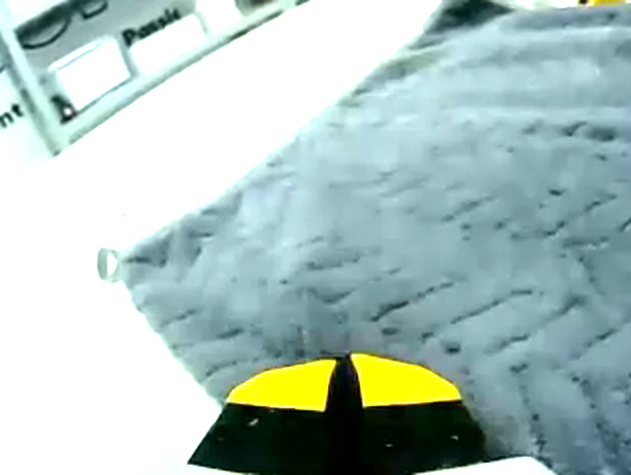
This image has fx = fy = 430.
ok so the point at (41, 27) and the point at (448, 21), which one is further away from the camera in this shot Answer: the point at (41, 27)
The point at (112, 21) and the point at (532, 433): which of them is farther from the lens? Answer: the point at (112, 21)
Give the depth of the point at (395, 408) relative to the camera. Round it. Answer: around 9 centimetres
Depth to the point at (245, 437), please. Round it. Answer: around 8 centimetres
